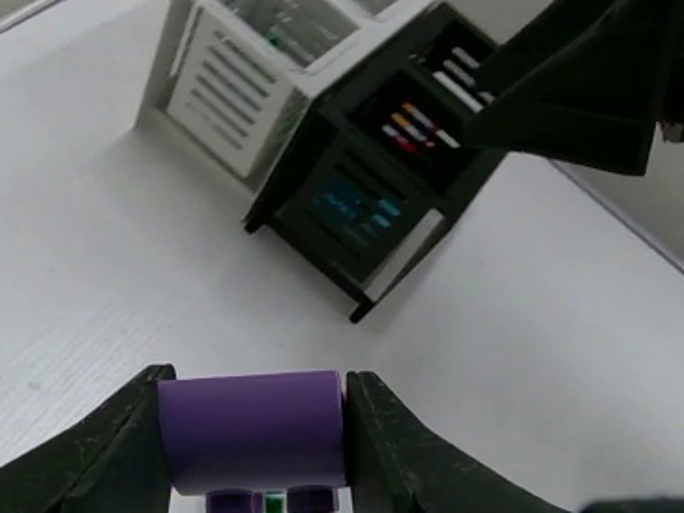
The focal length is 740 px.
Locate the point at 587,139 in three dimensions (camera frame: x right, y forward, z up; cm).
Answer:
(10.5, 32.8, 5.0)

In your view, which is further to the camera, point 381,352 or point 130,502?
point 381,352

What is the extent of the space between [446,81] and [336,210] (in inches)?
6.42

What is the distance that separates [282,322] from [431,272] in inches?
5.77

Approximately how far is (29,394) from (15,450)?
3.3 cm

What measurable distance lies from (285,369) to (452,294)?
0.168m

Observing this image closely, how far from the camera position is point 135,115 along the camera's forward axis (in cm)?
54.2

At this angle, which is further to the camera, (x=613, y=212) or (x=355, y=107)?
(x=613, y=212)

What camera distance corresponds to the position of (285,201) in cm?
51.8

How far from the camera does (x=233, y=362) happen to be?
1.541 ft

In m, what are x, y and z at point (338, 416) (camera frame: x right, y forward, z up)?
(-0.001, 0.129, -0.028)

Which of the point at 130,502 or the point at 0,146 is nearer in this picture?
the point at 130,502

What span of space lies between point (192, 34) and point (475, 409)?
12.77 inches

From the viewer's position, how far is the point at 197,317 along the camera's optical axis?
47.6 cm

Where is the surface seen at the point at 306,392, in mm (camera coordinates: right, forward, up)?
(-7, 131, -25)

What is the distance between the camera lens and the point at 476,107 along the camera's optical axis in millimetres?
577

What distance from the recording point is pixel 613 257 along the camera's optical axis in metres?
0.706

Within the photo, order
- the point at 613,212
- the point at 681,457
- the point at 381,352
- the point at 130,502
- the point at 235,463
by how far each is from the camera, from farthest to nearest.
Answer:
the point at 613,212, the point at 681,457, the point at 381,352, the point at 235,463, the point at 130,502

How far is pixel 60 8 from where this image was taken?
1.860 ft

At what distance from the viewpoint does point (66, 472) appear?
0.285 ft

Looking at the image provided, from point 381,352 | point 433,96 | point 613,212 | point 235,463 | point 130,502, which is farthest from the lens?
point 613,212

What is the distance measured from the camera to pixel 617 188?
79.4 cm

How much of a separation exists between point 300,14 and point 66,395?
296 mm
